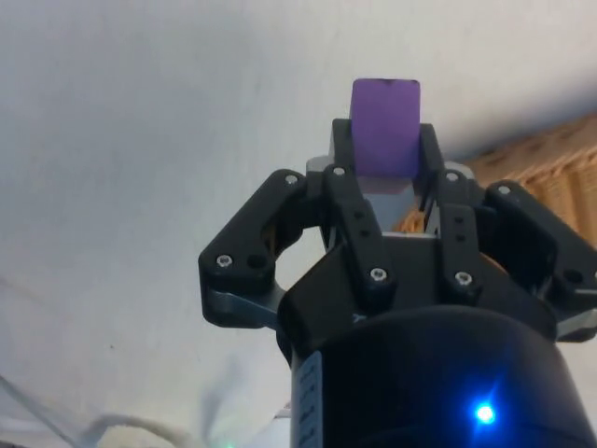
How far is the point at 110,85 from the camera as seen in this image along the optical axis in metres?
0.395

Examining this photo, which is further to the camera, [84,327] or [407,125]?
[84,327]

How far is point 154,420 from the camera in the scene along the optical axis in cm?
67.0

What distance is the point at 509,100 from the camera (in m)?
0.401

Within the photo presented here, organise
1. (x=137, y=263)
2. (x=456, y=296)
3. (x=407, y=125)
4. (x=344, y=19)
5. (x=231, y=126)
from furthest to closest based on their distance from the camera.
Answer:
(x=137, y=263)
(x=231, y=126)
(x=344, y=19)
(x=407, y=125)
(x=456, y=296)

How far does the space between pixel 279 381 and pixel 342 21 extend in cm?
39.0

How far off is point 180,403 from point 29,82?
394mm

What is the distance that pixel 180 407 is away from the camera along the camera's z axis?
653 millimetres

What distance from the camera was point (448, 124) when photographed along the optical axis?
41.3 centimetres

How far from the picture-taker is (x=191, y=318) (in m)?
0.554

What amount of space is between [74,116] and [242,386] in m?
0.341

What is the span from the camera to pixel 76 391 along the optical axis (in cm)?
63.3

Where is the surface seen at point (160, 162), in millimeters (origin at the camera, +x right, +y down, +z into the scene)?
(-107, -55, 437)

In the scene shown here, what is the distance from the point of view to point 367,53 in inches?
14.89

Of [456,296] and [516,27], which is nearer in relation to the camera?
[456,296]

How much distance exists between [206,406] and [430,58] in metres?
0.451

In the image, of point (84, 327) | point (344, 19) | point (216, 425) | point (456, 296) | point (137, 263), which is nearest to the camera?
point (456, 296)

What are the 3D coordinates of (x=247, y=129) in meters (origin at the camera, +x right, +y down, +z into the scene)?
(-0.039, -0.077, 0.416)

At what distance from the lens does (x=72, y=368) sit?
1.986ft

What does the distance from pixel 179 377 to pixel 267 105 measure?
0.342m

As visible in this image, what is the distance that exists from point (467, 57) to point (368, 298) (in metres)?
0.296

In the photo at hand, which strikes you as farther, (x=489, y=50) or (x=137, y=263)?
(x=137, y=263)

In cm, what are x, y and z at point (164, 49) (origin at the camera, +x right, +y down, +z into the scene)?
(-9.0, -12.2, 37.7)
